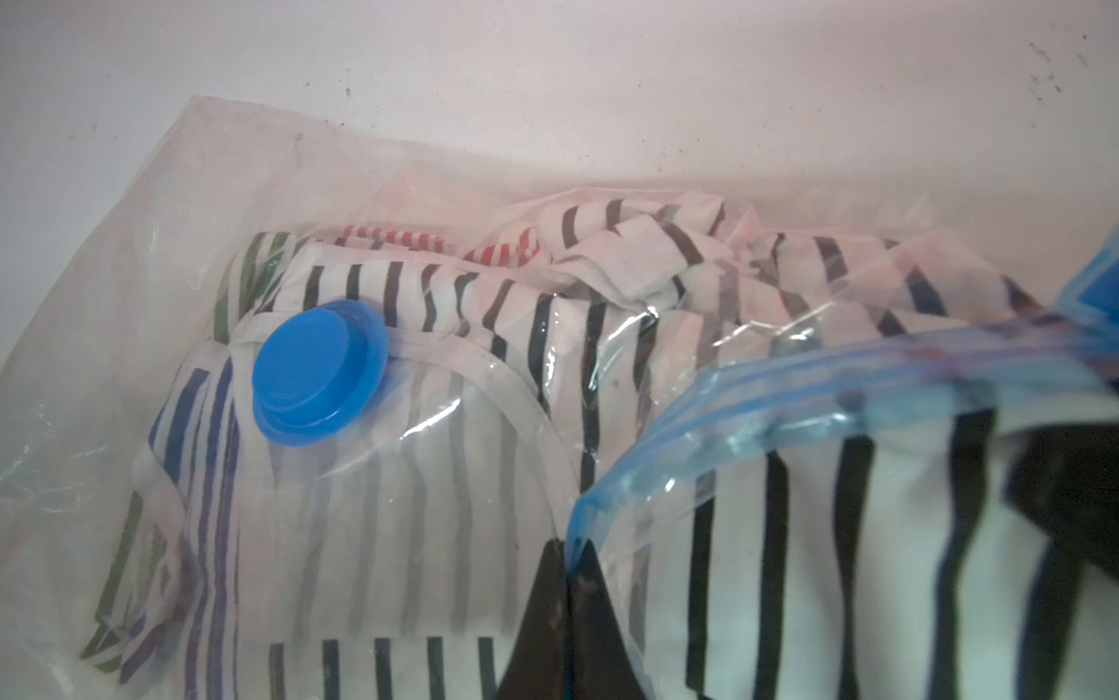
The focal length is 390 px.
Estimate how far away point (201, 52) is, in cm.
26.9
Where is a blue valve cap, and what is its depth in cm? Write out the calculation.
Position in the image: (318, 369)
Edges: (297, 315), (342, 429)
Size in pixels = √((342 - 297)² + (429 - 315)²) = 123 px
Physical size ≈ 4.3 cm
Depth = focal length · physical size / size in pixels = 390 · 4.3 / 123 = 13.6 cm
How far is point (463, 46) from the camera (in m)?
0.267
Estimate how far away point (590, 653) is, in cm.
6.2
